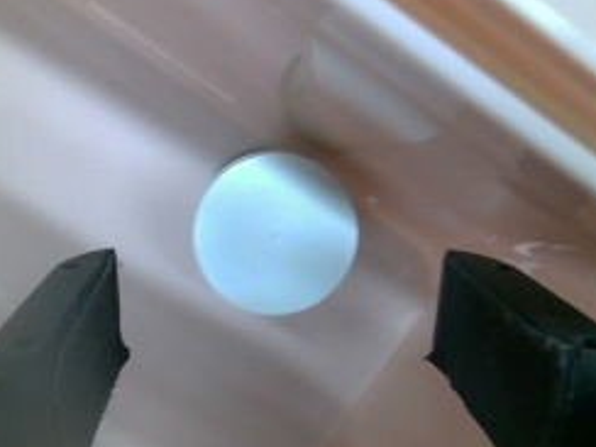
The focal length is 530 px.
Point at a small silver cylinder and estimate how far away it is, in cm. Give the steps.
Location: (274, 230)
Endpoints: (204, 198), (348, 270)
Size in pixels = √((348 - 204)² + (270 - 198)²) = 161 px
True size ≈ 4.0 cm
Distance = focal length · true size / size in pixels = 530 · 4.0 / 161 = 13.2 cm
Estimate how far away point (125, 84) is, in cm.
17.6
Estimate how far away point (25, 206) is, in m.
0.184
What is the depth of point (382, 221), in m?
0.185
